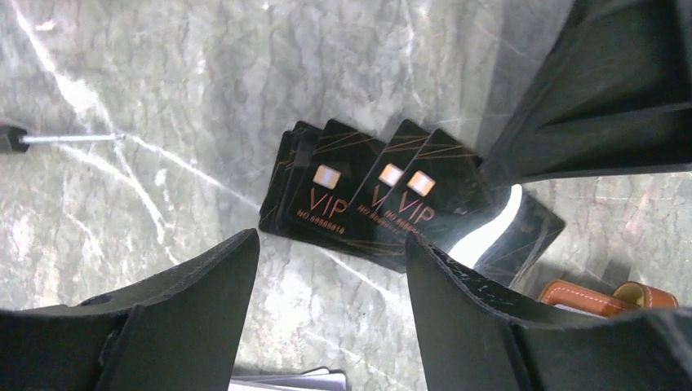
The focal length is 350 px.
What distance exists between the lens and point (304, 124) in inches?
6.91

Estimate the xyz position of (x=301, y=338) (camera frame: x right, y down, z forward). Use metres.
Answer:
(-0.024, 0.078, 0.195)

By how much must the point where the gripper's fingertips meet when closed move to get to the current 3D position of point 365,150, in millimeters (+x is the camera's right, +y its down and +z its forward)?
(16, -41, 24)

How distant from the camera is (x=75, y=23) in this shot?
0.162 metres

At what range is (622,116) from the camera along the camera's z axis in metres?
0.124

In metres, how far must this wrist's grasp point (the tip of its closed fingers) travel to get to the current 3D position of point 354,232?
0.032

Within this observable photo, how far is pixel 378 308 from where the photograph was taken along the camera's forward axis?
0.195 meters

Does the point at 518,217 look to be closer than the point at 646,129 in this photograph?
No

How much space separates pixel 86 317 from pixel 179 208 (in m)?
0.136

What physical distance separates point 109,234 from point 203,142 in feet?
0.223

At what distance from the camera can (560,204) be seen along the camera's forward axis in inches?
7.58

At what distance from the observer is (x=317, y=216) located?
17.7cm

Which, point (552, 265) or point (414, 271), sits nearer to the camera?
point (414, 271)

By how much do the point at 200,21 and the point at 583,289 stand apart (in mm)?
235

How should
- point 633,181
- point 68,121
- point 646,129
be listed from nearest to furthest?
1. point 646,129
2. point 68,121
3. point 633,181

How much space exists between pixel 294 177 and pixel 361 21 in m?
0.083

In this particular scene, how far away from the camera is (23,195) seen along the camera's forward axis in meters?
0.173

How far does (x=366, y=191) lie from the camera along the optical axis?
176 millimetres

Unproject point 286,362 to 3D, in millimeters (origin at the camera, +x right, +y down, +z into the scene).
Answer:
(-33, 92, 196)

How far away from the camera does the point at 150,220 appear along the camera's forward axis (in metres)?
0.179

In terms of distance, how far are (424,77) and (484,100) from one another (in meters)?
0.034

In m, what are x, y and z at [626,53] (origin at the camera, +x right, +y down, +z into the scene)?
(0.095, -0.049, 0.117)

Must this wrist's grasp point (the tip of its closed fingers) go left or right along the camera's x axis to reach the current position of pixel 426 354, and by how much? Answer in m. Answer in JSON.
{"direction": "right", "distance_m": 0.032}

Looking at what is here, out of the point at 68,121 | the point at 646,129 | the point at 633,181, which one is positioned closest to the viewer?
the point at 646,129

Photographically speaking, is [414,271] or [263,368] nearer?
[414,271]

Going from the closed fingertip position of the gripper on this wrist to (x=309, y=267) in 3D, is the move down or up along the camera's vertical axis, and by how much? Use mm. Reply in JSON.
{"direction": "down", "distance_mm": 20}
